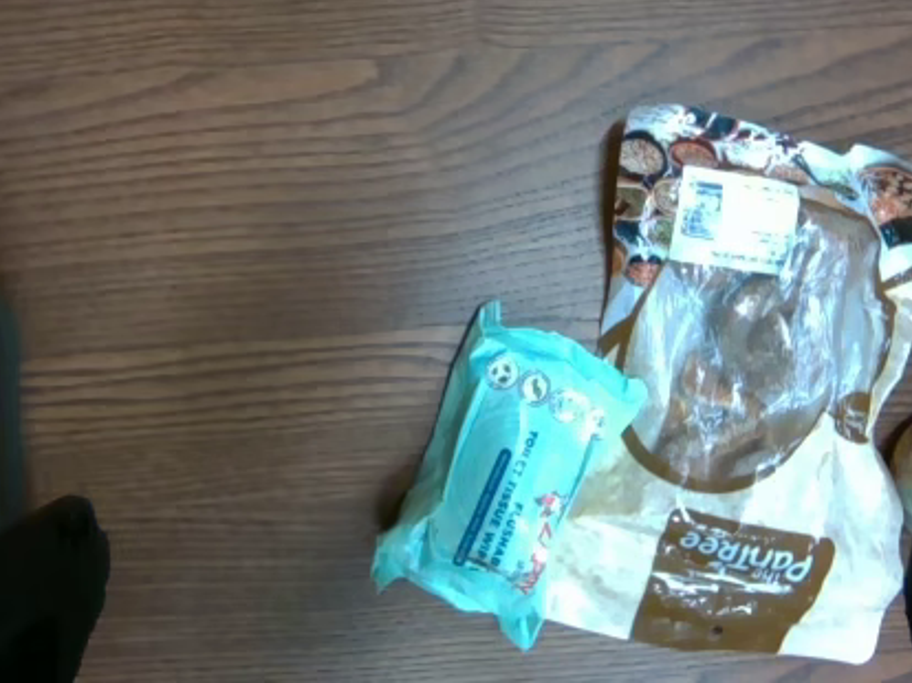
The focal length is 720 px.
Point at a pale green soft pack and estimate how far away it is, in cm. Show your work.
Position in the image: (538, 406)
Edge pixels: (450, 599), (567, 341)
Apparent span = √((567 - 450)² + (599 - 341)²) = 283 px
Real span ≈ 11.6 cm
Distance = focal length · real span / apparent span = 720 · 11.6 / 283 = 29.5 cm
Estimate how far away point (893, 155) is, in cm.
31.0
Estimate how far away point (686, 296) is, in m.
0.304
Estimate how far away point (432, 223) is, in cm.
32.1
